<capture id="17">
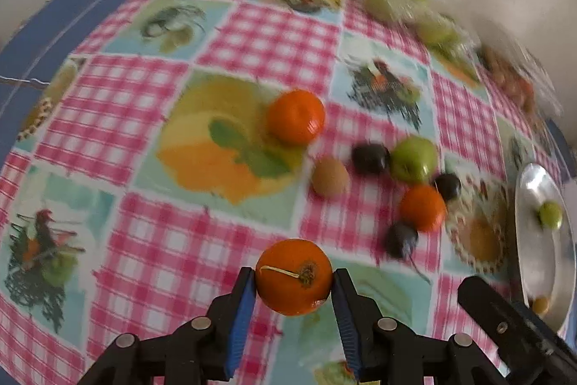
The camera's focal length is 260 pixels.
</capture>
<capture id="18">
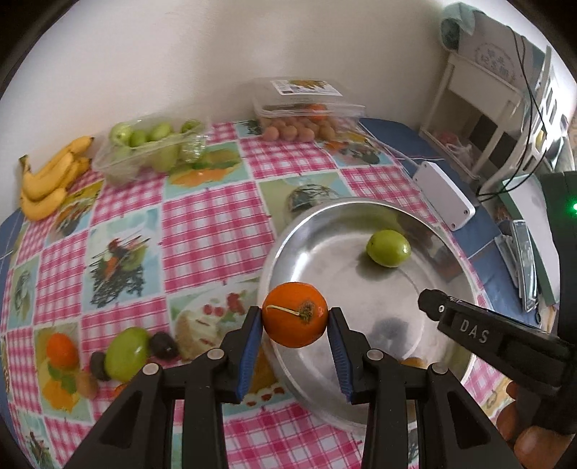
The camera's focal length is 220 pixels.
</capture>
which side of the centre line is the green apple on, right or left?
Left.
